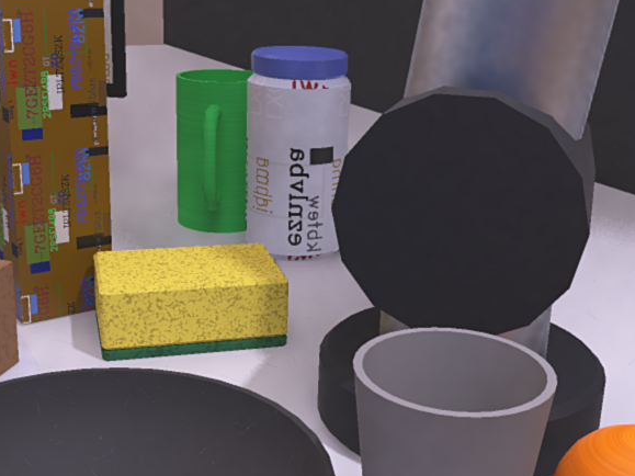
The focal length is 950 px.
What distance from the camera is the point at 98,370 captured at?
1.285 ft

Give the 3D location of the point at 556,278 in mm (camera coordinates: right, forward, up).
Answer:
(93, 370, -16)

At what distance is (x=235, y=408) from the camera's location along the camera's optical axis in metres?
0.38

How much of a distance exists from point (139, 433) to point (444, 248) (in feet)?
0.47

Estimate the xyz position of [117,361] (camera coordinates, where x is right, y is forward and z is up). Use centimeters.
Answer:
(-10.6, 50.4, -6.5)

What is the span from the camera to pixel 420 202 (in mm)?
377

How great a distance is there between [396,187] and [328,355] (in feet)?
0.33

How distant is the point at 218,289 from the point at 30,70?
15.3cm

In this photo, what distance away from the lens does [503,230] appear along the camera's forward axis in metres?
0.37

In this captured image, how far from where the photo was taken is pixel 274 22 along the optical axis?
143.1 cm

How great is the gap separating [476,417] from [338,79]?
0.39 m

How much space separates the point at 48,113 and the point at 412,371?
27.5cm

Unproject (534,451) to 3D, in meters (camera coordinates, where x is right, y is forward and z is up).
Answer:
(0.069, 0.304, -0.068)

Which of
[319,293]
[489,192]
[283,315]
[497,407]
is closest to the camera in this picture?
[497,407]

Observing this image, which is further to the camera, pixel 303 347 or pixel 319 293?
pixel 319 293

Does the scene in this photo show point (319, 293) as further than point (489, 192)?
Yes

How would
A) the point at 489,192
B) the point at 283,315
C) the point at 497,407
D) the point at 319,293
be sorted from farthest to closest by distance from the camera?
the point at 319,293
the point at 283,315
the point at 489,192
the point at 497,407

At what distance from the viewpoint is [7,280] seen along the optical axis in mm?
476

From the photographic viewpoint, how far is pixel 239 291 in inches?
20.11

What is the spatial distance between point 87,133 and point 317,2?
2.741 feet

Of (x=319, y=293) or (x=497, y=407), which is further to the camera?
(x=319, y=293)

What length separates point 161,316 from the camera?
1.650 ft

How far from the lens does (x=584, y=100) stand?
0.39 metres
